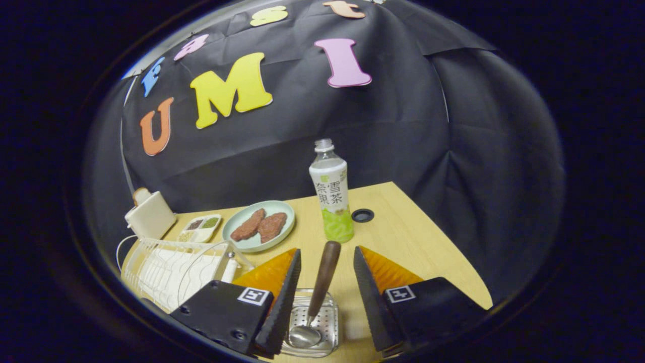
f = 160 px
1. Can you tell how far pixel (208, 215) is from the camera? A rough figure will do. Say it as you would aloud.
Forty-eight centimetres.
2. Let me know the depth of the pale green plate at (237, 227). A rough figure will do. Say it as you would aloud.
Thirty-five centimetres.
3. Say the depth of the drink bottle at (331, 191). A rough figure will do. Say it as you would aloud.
Twenty-four centimetres.
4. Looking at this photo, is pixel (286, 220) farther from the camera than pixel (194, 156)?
Nope.
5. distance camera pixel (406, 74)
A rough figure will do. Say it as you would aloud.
Forty-two centimetres.
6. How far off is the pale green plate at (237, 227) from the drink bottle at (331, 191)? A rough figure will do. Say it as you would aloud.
Twenty-nine centimetres.
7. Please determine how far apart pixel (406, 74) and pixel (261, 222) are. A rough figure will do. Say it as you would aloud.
Seventy-six centimetres.
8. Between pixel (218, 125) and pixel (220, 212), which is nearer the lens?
Pixel (218, 125).
